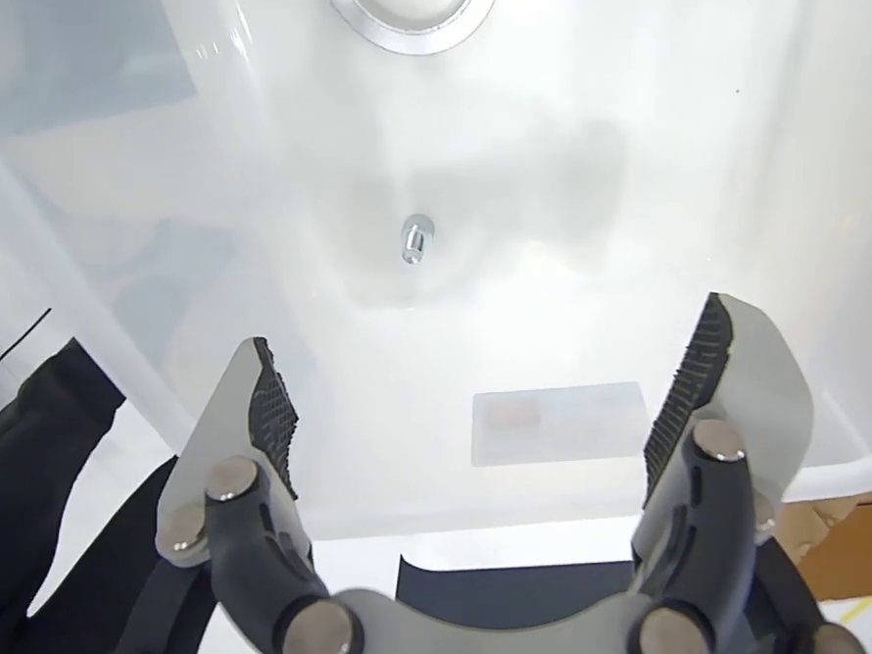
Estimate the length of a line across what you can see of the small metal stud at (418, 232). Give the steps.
True size ≈ 1.9 cm
Opposite edges: (418, 214), (418, 263)
Size in the image = 263 − 214 = 49 px
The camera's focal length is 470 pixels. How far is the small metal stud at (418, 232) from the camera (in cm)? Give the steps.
Depth = focal length × true size / size in the image = 470 × 1.9 / 49 = 18.2 cm
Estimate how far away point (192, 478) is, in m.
0.085
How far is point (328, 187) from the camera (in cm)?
17.5
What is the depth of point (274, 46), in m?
0.144
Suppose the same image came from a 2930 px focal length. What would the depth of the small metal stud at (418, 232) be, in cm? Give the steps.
Depth = focal length × true size / size in the image = 2930 × 1.9 / 49 = 113.6 cm
